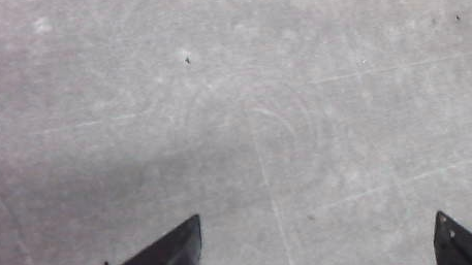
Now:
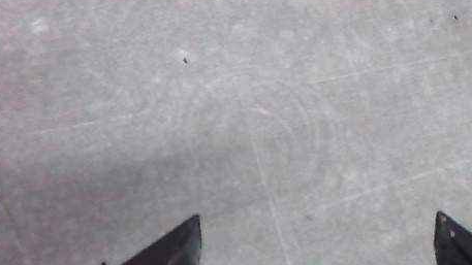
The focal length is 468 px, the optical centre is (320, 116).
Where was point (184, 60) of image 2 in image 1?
[186, 60]
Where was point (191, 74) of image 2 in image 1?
[193, 74]
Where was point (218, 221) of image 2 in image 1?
[220, 221]
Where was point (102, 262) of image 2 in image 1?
[105, 261]
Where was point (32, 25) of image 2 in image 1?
[35, 24]
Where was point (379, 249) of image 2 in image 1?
[381, 249]
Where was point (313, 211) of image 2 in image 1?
[315, 211]
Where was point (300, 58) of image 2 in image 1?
[302, 58]
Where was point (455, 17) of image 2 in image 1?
[457, 17]
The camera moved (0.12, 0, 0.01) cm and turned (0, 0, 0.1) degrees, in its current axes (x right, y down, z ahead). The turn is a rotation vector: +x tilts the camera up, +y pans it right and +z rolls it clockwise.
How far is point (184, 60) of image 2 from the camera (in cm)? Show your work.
Same point in image 1: (186, 60)
Lens distortion: small
Corrected for the turn = (186, 60) rotated by (0, 0, -0.1) degrees = (186, 60)
Parallax in x = 186 - 184 = 2 px, too small to triangulate
Estimated depth ≈ 29.2 cm
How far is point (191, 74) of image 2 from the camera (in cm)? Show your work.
Same point in image 1: (193, 74)
Lens distortion: small
Corrected for the turn = (193, 74) rotated by (0, 0, -0.1) degrees = (193, 74)
Parallax in x = 193 - 191 = 2 px, too small to triangulate
Estimated depth ≈ 29.0 cm
